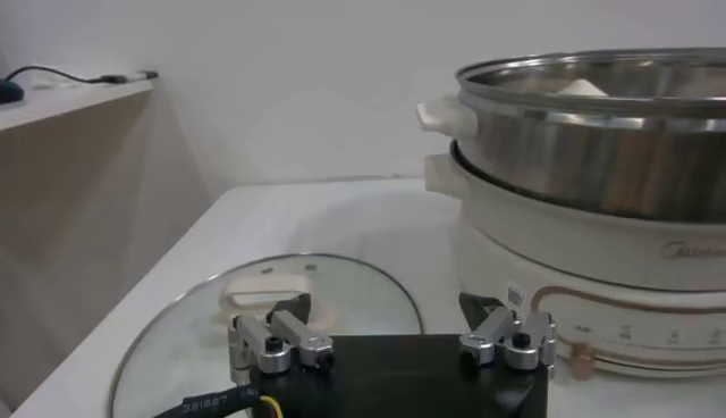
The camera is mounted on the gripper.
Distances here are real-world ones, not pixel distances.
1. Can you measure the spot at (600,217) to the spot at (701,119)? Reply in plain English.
Taking depth into account, the spot at (600,217) and the spot at (701,119) are 7.3 cm apart.
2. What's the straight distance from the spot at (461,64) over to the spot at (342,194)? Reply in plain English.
Going straight from the spot at (461,64) to the spot at (342,194) covers 29.5 cm.
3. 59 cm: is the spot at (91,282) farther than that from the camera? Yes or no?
Yes.
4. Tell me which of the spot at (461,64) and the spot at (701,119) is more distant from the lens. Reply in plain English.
Measured from the camera, the farther of the spot at (461,64) and the spot at (701,119) is the spot at (461,64).
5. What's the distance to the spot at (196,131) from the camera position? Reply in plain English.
The spot at (196,131) lies at roughly 68.5 cm from the camera.
